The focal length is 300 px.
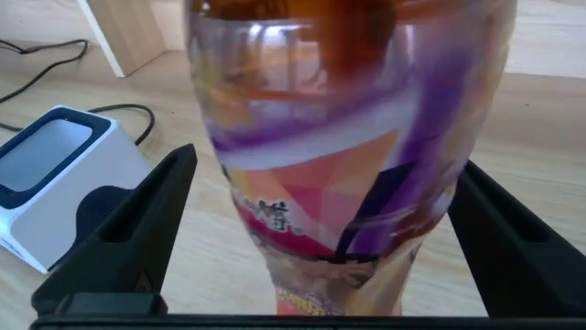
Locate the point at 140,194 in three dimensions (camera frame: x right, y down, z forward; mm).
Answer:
(-45, 10, 90)

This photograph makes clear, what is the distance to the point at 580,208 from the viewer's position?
0.205 meters

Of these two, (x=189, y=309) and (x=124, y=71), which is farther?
(x=124, y=71)

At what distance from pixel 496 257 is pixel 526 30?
0.332 meters

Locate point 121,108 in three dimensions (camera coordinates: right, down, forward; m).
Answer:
(-0.217, -0.070, 0.383)

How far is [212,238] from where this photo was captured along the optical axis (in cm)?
22.2

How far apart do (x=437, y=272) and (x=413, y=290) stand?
2.0 cm

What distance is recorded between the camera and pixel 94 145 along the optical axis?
21.7cm

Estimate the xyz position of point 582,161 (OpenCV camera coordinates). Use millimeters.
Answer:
(230, -1, 233)

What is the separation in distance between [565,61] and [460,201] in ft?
1.099

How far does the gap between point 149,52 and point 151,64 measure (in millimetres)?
26

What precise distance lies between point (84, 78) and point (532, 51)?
0.602 meters

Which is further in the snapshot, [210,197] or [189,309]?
[210,197]

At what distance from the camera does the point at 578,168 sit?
0.229 m

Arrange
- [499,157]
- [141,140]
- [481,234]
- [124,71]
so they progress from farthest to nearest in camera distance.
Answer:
[124,71] > [141,140] > [499,157] > [481,234]

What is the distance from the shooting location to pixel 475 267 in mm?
90

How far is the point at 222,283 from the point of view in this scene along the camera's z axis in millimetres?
195

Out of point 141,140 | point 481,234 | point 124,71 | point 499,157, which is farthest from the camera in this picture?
point 124,71

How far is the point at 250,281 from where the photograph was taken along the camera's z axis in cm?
19.4

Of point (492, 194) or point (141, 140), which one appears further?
point (141, 140)

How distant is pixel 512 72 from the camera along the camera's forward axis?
0.334m

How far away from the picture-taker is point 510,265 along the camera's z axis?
75 millimetres

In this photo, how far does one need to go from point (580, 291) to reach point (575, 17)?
0.346 m
